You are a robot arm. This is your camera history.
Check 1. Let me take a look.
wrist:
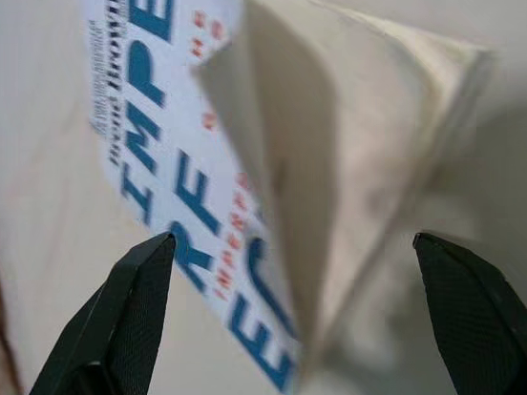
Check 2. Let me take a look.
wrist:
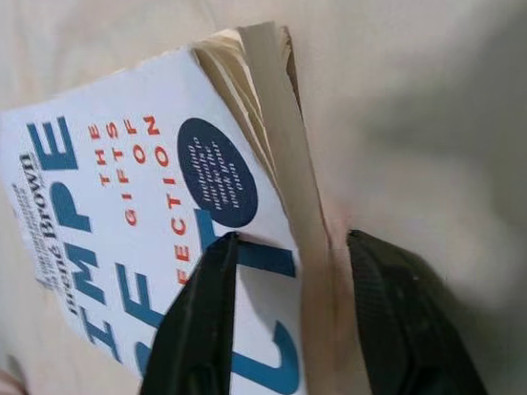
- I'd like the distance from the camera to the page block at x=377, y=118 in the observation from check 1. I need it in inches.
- Close to 3.9 inches.
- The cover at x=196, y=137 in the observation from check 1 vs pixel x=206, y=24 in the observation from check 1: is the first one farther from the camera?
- Yes.
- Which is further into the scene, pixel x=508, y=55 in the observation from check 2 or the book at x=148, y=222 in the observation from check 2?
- It's the book at x=148, y=222 in the observation from check 2.
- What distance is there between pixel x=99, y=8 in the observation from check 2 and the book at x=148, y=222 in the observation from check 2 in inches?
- Around 3.9 inches.
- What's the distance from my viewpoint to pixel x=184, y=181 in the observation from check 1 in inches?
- Its depth is about 6.2 inches.
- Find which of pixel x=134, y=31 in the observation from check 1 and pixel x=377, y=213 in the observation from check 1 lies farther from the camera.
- The farther one is pixel x=134, y=31 in the observation from check 1.
